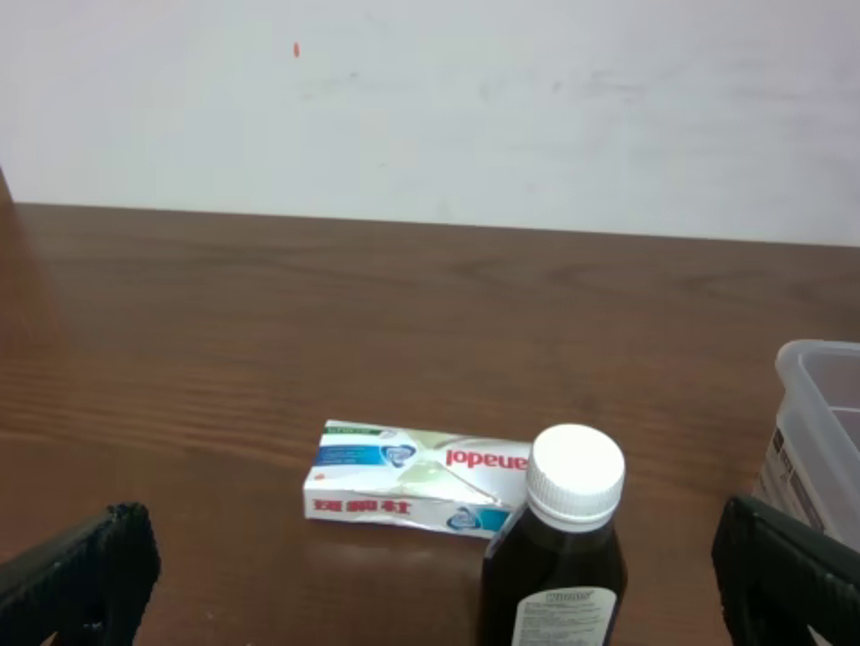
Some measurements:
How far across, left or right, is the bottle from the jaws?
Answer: right: 43 mm
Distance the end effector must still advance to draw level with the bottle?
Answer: roughly 67 mm
